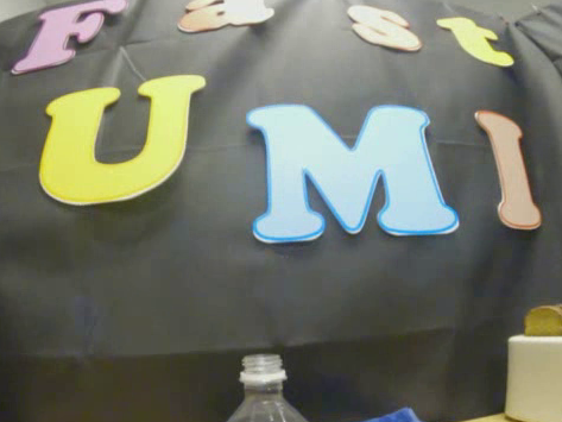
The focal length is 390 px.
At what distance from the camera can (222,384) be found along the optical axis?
1.804ft

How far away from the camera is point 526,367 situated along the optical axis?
0.49m

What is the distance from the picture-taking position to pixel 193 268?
61.9cm

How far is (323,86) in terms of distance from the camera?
2.576ft

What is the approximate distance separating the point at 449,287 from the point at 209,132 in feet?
1.83

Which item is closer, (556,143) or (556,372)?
(556,372)

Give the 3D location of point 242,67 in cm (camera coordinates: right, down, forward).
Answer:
(-7.9, -37.1, 79.5)

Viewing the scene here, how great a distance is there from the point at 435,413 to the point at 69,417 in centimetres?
67.8

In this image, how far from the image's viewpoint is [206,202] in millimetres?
664

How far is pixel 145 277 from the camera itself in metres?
0.61

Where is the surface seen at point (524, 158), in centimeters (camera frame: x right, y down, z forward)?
(57.1, -17.6, 76.7)

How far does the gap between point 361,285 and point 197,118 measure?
48.0 centimetres

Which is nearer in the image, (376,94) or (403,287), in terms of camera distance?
(403,287)

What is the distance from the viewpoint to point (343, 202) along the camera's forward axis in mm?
678

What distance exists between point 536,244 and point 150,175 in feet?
2.63

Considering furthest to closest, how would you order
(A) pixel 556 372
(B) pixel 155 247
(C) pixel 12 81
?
1. (C) pixel 12 81
2. (B) pixel 155 247
3. (A) pixel 556 372

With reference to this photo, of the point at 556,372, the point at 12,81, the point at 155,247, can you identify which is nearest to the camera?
the point at 556,372

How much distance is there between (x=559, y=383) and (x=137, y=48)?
45.13 inches

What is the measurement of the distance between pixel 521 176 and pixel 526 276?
260 millimetres

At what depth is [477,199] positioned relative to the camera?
709 mm

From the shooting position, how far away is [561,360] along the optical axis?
415 millimetres

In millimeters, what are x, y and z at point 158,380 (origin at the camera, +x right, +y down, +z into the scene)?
(-206, 313, 545)

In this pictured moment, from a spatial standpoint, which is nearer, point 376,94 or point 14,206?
point 14,206
